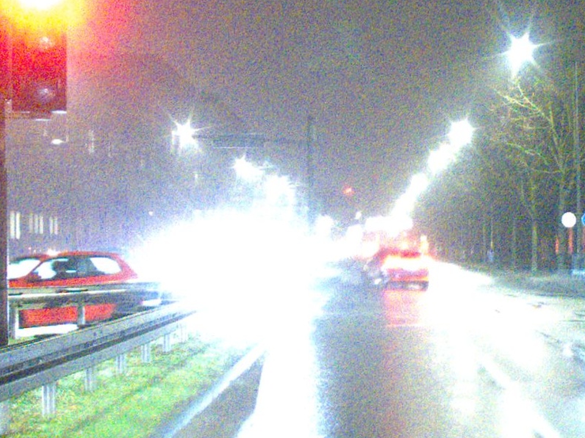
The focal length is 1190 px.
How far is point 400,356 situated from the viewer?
55.8 feet

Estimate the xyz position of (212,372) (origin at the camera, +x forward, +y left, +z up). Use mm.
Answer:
(13456, 899, -1647)

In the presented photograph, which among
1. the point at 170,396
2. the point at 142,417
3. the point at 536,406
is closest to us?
the point at 142,417

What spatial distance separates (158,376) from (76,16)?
4.45 metres

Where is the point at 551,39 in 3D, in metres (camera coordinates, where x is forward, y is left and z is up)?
(57.64, -12.70, 8.47)

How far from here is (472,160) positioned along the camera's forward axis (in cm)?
7682

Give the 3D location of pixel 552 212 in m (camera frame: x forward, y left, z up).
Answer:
(52.25, -11.57, 0.31)

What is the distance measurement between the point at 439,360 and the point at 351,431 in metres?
6.86

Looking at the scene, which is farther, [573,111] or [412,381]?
[573,111]

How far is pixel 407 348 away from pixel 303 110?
2534 centimetres

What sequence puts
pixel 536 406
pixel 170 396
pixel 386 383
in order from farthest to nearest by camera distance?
1. pixel 386 383
2. pixel 536 406
3. pixel 170 396

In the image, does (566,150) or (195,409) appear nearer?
(195,409)

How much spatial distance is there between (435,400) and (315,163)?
33.6m

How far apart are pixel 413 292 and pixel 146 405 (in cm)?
3409

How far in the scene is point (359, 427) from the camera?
411 inches

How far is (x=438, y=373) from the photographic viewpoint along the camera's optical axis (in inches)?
586

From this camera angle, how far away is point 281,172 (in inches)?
1667

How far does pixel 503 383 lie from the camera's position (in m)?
13.9

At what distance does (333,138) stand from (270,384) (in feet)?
95.3

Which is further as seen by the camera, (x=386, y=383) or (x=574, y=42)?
(x=574, y=42)

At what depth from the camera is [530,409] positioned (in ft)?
38.0

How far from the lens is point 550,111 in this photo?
189 ft

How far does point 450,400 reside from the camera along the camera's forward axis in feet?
40.3
